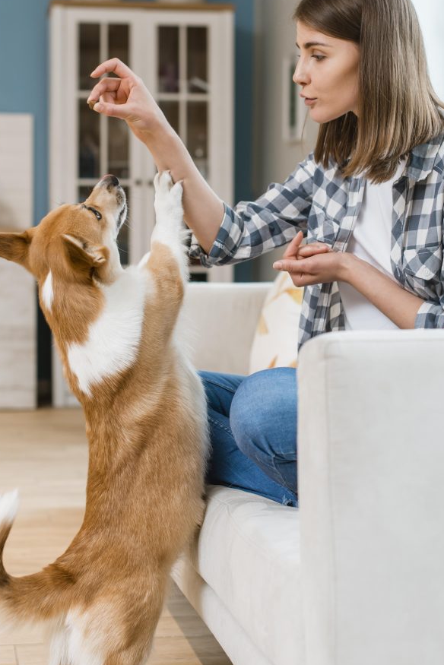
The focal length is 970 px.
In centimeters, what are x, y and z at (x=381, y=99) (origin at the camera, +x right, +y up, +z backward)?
(23, 33, -139)

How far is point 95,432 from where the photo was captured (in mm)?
1431

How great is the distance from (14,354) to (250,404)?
10.5 ft

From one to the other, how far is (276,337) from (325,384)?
3.97 feet

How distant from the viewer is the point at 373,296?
1.38m

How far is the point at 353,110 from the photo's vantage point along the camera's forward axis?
1.50 meters

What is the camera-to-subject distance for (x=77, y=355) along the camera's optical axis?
1.41 m

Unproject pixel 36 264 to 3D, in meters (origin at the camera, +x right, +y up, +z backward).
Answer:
(-0.29, 0.10, -1.51)

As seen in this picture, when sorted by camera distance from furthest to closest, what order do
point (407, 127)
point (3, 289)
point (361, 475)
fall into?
1. point (3, 289)
2. point (407, 127)
3. point (361, 475)

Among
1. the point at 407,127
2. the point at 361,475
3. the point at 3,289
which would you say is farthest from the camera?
the point at 3,289

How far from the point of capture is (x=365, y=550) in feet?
3.27

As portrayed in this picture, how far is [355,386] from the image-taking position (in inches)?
39.1

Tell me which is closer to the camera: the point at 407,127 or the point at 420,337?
the point at 420,337

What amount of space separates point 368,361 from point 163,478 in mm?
512

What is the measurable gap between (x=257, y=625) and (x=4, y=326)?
134 inches

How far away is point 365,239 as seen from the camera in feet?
5.02

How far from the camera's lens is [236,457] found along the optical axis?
5.05 ft

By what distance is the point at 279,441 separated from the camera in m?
1.34

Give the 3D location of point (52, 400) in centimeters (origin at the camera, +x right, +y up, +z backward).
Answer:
(-80, -32, -462)

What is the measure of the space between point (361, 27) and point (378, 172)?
0.21 metres

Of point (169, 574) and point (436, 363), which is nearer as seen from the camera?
point (436, 363)

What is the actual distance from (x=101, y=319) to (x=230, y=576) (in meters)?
0.41

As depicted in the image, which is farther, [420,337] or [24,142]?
[24,142]
